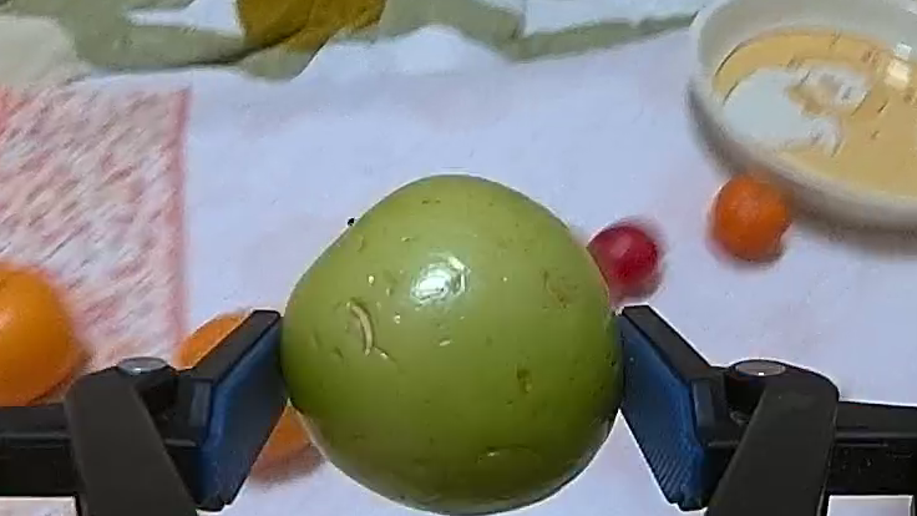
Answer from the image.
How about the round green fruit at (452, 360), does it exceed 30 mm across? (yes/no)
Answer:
yes
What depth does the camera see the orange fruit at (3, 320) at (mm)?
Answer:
317
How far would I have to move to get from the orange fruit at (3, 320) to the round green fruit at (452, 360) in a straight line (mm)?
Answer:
262
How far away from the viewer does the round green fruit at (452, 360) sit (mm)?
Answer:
122
